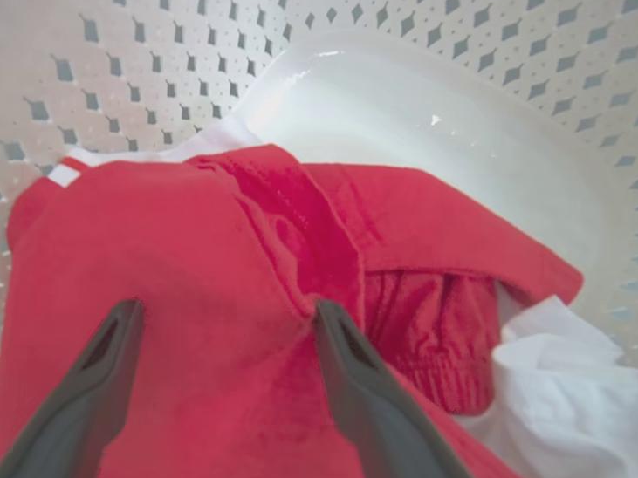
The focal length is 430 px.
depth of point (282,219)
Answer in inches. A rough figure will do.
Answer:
Around 6 in
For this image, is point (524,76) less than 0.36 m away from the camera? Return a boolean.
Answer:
True
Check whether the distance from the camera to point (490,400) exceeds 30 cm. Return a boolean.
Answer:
False
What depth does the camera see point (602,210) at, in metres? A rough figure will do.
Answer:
Around 0.20 m
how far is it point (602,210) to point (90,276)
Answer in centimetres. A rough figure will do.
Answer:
Around 20 cm
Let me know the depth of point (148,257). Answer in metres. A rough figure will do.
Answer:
Around 0.10 m
